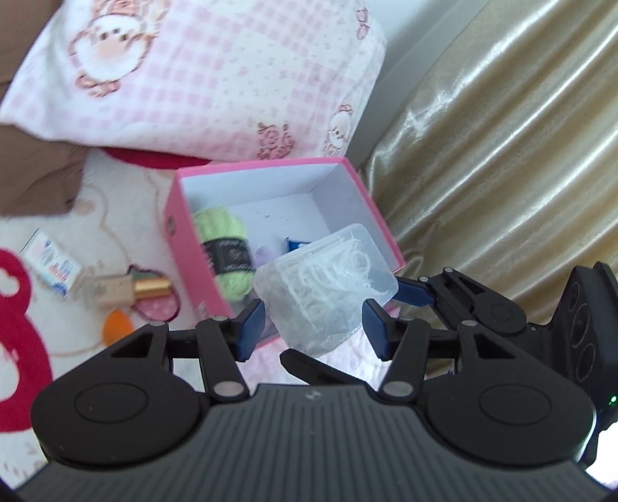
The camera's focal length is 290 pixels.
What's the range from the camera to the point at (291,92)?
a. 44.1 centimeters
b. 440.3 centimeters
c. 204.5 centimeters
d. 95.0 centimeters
a.
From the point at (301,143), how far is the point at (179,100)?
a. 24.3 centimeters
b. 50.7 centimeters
a.
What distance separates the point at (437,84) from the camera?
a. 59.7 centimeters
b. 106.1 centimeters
a.
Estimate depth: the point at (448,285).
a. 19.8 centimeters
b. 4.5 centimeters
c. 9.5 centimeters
a.
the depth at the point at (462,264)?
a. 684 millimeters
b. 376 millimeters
a.
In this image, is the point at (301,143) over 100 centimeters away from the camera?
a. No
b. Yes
a.
